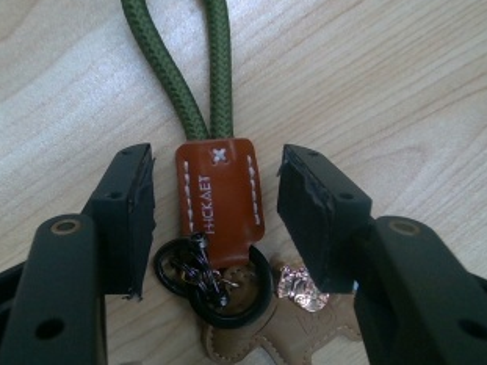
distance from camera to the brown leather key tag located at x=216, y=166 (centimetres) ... 10
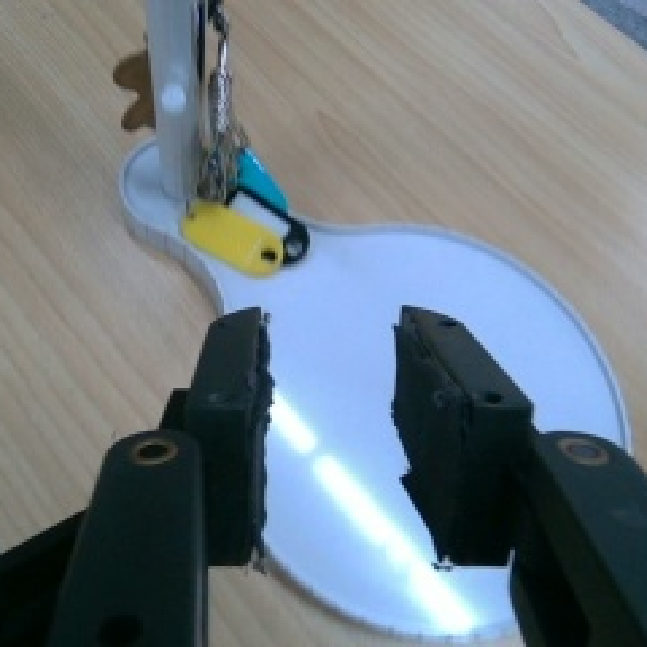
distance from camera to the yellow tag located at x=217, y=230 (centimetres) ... 26
